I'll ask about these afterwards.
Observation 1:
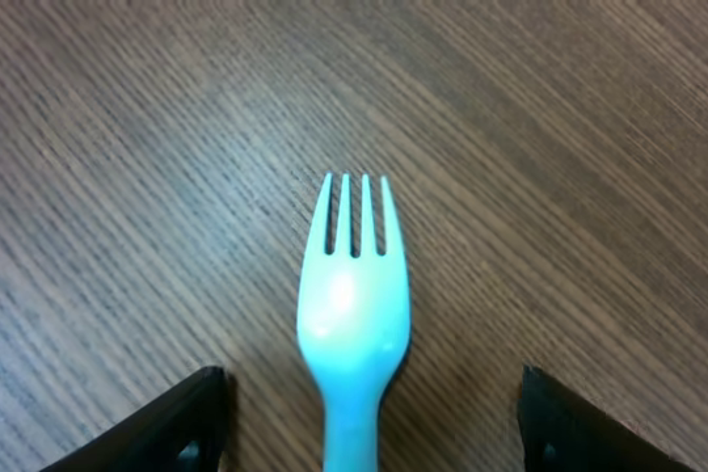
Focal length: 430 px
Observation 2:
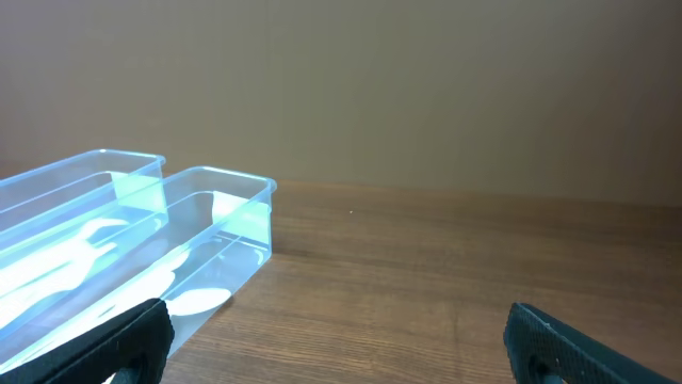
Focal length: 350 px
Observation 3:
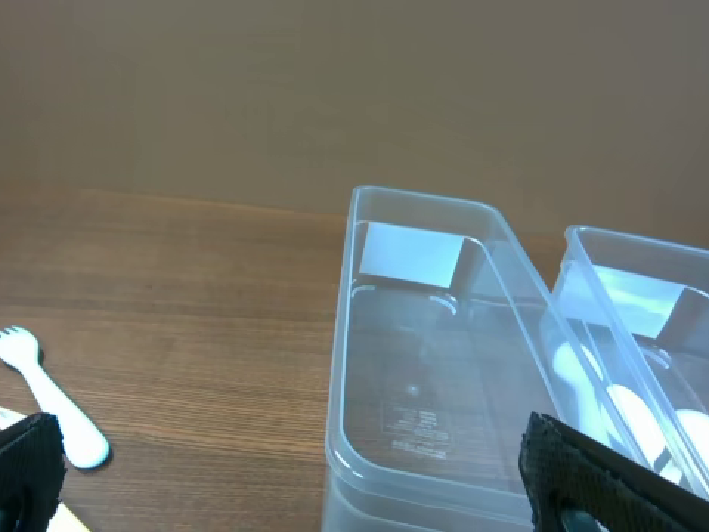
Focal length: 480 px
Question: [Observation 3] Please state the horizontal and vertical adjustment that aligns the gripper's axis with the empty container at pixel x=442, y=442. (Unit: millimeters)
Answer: Right: 97 mm / down: 170 mm

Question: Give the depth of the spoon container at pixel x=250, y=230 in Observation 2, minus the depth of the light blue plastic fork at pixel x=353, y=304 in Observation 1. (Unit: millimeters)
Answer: 290 mm

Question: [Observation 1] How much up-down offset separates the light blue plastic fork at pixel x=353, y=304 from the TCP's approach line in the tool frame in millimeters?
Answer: Up: 14 mm

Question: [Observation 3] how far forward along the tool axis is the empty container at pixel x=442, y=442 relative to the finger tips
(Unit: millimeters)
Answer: 162 mm

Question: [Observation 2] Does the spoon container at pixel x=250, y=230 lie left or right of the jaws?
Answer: Left

